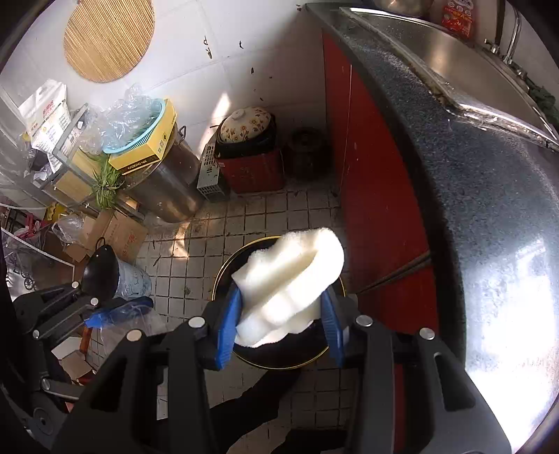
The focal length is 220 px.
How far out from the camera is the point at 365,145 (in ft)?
1.199

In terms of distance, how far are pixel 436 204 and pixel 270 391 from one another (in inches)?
29.31

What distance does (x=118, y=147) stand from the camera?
1.911ft

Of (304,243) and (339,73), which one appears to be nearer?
(304,243)

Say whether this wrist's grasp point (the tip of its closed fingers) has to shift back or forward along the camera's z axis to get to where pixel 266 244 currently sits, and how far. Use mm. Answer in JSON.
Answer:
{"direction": "forward", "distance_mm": 268}

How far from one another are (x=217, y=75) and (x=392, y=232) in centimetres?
84.4

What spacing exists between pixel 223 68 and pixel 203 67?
83mm

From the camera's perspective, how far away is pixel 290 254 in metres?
0.095

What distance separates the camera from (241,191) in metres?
1.016

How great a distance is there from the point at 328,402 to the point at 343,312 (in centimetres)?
85.5

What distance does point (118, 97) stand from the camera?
63.6 centimetres

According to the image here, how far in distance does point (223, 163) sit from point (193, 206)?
0.319 meters

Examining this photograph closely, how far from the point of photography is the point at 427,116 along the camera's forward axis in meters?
0.128

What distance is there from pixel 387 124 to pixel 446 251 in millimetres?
124

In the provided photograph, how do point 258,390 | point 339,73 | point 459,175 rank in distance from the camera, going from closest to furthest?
point 459,175, point 339,73, point 258,390

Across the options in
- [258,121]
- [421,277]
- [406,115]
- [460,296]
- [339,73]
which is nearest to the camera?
[460,296]

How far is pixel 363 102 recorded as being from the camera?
317 mm

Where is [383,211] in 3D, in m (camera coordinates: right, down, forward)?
(0.164, -0.029, 0.315)

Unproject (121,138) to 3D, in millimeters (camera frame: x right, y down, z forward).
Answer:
(-573, -324, 561)

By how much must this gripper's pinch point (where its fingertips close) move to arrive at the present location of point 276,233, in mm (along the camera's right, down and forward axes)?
(-23, -19, 807)

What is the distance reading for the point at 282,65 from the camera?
64.9 centimetres

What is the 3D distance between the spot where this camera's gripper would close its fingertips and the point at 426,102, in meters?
0.199

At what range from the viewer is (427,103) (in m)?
0.133

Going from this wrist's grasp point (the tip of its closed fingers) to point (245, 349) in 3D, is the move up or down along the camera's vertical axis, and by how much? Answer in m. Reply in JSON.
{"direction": "down", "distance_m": 0.185}

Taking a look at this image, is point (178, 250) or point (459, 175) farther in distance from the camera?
point (178, 250)

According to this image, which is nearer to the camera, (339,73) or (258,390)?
(339,73)

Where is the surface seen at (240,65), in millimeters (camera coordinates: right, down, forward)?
(-157, -632, 641)
